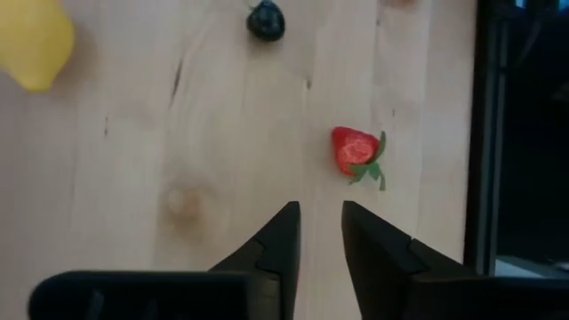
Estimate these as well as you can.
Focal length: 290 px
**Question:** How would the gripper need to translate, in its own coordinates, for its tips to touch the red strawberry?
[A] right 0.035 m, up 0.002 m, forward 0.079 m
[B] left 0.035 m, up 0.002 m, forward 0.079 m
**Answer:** A

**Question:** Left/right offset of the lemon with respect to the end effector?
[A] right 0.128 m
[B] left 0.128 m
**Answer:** B

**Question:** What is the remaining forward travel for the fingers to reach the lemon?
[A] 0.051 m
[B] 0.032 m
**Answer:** A

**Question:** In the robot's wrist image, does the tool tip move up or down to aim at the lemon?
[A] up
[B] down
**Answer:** A

